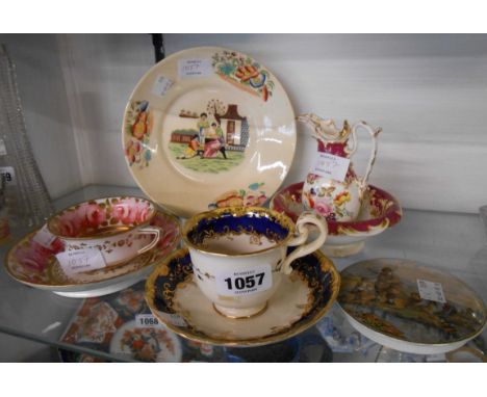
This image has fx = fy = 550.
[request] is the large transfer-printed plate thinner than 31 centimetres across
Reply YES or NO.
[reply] YES
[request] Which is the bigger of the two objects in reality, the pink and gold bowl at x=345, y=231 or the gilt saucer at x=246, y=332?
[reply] the gilt saucer
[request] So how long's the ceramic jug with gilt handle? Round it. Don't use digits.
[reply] nine centimetres
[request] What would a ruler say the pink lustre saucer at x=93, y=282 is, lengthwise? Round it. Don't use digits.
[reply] fifteen centimetres
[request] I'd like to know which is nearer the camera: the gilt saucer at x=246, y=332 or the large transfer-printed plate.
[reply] the gilt saucer
